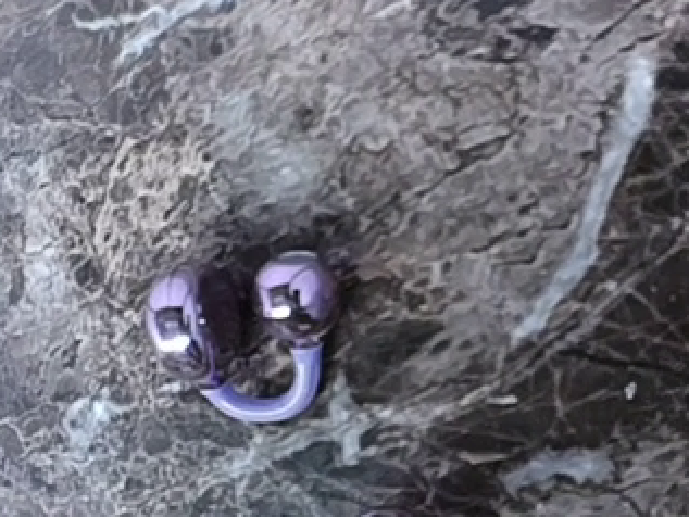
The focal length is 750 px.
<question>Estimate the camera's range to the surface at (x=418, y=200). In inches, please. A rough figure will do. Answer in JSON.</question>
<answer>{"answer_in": 4}</answer>
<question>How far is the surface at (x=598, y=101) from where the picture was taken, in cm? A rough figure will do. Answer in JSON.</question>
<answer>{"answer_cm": 9}</answer>
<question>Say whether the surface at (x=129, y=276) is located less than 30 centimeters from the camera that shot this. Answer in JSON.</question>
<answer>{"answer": true}</answer>
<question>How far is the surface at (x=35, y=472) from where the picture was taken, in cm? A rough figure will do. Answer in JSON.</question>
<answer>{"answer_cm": 14}</answer>
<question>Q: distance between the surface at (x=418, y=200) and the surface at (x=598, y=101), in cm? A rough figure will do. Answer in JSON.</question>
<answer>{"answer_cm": 3}</answer>
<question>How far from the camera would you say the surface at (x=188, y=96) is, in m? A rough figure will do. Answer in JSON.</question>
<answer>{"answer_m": 0.13}</answer>
